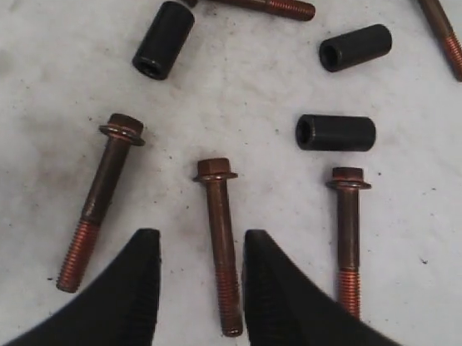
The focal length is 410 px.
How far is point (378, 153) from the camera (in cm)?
21.3
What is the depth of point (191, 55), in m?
0.203
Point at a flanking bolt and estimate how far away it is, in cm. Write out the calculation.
Position in the image: (100, 202)
Opposite edges: (81, 281), (127, 115)
Size in pixels = √((127 − 81)² + (281 − 115)²) = 172 px
Actual size ≈ 6.9 cm
Distance = focal length × actual size ÷ size in pixels = 410 × 6.9 ÷ 172 = 16.4 cm
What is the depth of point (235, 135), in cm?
19.8
